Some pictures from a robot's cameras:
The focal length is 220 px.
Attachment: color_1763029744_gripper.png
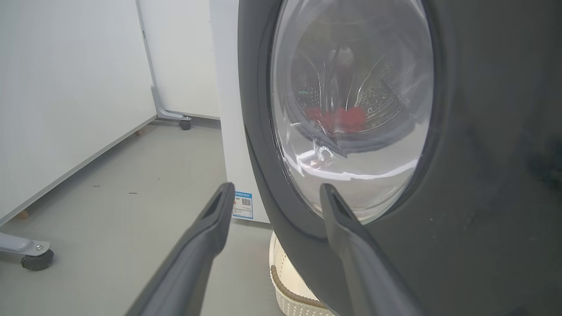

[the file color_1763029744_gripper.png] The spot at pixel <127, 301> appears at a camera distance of 40.1 centimeters.
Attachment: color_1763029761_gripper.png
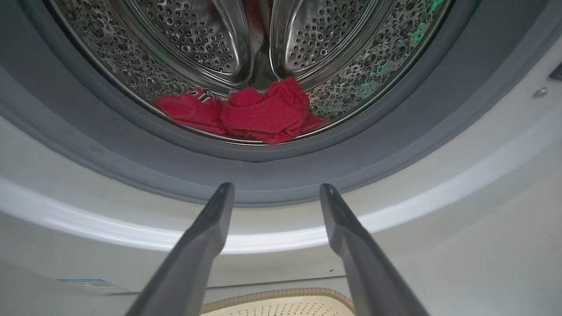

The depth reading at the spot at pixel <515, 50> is 11.1 centimeters.
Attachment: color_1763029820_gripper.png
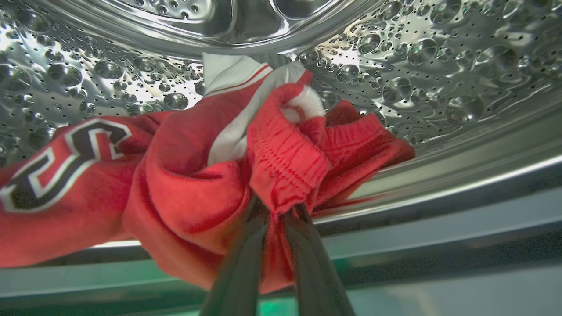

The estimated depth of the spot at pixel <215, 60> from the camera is 25.7 centimeters.
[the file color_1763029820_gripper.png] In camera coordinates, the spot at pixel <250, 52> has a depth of 28.6 centimeters.
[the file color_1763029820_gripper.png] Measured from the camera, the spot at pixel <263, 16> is 26.6 centimeters away.
